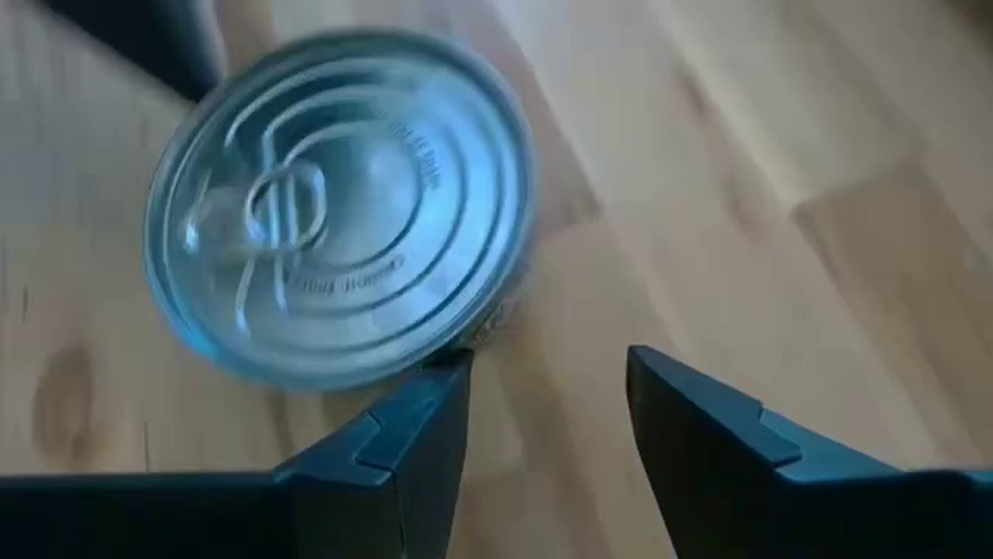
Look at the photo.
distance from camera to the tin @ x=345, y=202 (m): 0.112
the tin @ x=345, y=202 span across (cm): 8.6
